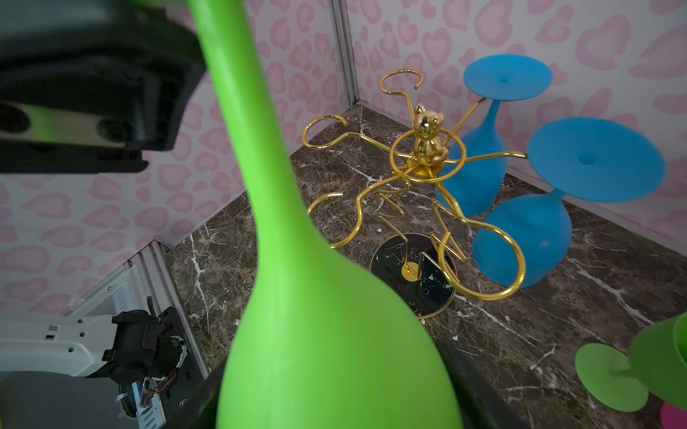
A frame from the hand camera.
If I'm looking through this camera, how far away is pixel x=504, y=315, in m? About 0.395 m.
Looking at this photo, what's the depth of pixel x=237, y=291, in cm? Around 52.0 cm.
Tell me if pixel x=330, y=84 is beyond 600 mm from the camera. yes
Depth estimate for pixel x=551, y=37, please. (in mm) Estimated at 383 mm.
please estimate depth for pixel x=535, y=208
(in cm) 22.6 cm, roughly.
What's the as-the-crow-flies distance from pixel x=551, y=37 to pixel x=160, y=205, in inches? About 34.3 in apart.
